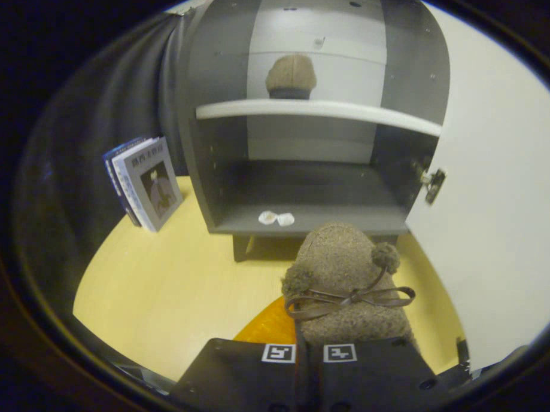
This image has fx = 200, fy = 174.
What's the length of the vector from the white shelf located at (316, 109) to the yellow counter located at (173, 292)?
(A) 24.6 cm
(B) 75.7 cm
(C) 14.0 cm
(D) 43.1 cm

(D)

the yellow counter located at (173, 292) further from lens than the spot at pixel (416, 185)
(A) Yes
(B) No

(A)

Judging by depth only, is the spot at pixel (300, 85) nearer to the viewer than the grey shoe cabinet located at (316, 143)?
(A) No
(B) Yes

(B)

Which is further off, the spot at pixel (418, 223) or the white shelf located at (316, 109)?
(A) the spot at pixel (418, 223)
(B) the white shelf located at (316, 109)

(A)

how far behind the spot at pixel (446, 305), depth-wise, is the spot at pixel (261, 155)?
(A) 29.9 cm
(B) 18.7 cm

(A)

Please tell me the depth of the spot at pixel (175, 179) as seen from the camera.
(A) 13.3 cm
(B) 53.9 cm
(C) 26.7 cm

(B)

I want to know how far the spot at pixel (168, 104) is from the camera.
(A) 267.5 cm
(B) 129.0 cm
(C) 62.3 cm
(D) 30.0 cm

(C)

